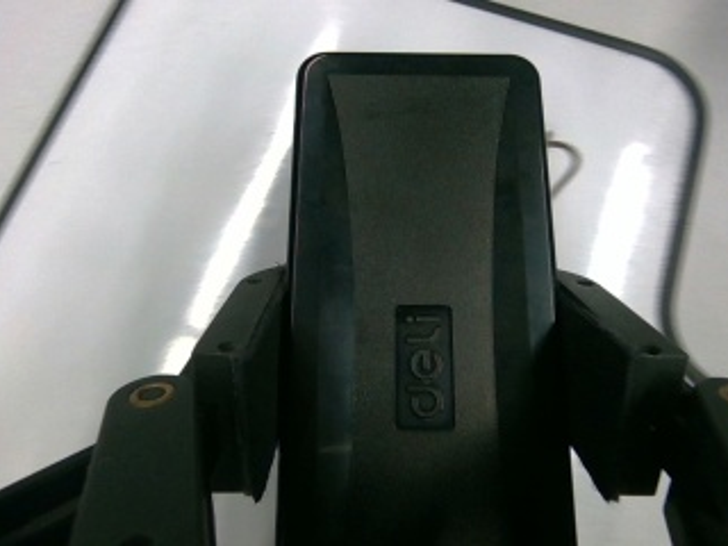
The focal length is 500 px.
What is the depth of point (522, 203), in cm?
8.3
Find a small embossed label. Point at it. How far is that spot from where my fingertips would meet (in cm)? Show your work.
Where the fingertips would meet: pixel (413, 305), depth ≈ 11.4 cm
Small embossed label: pixel (422, 351), depth ≈ 7.7 cm
Forward = object depth - fingertip depth = 7.7 - 11.4 = -3.7 cm
Right of the fingertips ≈ -0.2 cm
Down from the fingertips ≈ 0.5 cm
Straight-line distance = √(forward² + right² + down²) = √((-3.7)² + (-0.2)² + 0.5²) = 3.7 cm
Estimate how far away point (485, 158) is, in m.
0.09
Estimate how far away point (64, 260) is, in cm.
12.2
